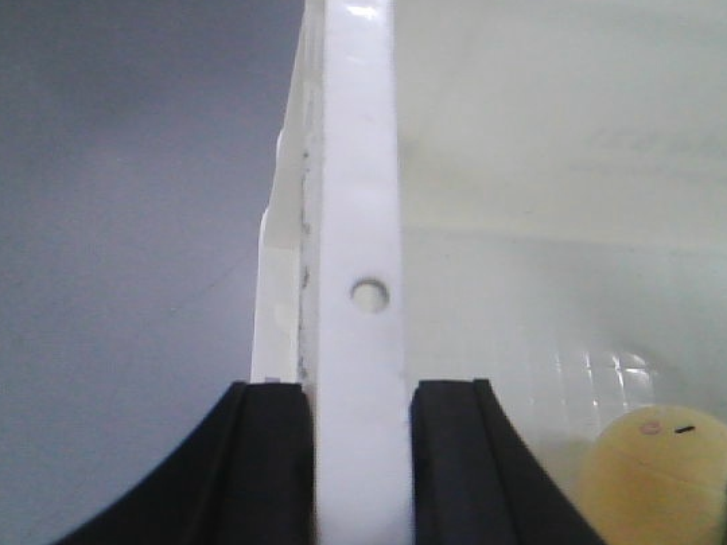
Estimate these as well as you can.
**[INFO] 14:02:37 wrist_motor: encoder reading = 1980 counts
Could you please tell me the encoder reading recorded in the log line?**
The encoder reading recorded is 1980 counts.

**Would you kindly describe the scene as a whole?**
A pale, off-white bar or edge with a small round mark runs down the middle of the view, with two black gripper fingers on either side of it near the bottom. To the right is a pale, smooth area with a rounded yellow-orange object in the lower corner. To the left is a plain bluish-grey surface.

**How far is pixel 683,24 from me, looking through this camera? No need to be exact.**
Somewhere near 24 cm.

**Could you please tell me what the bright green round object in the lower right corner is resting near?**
It's actually yellow-orange, near a pale surface.

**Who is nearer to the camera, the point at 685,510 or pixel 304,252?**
It looks like pixel 304,252 is nearer.

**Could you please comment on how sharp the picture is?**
It's rather soft and slightly blurry.

